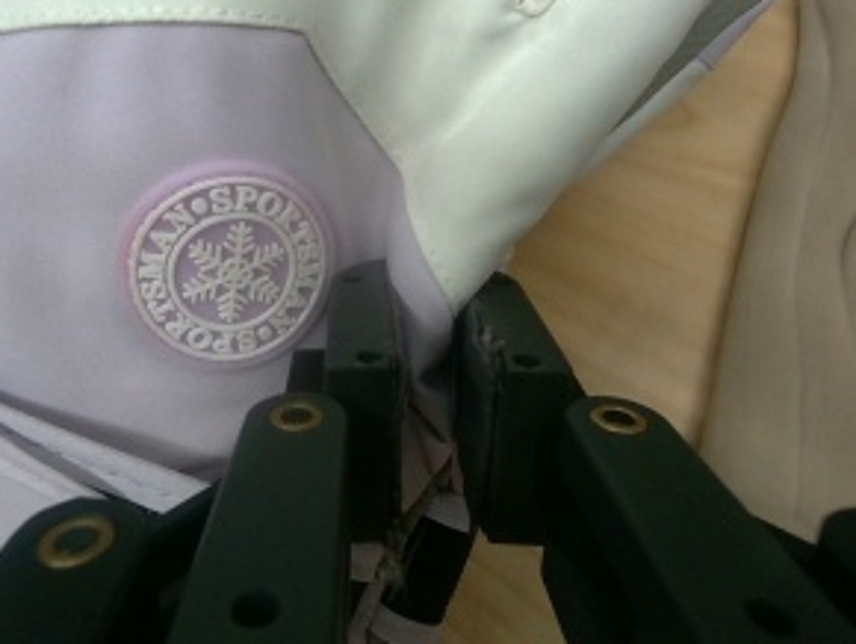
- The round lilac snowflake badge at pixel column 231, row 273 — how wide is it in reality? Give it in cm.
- 2.9 cm wide.
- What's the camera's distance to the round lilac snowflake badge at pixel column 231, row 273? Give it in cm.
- Roughly 9.4 cm.
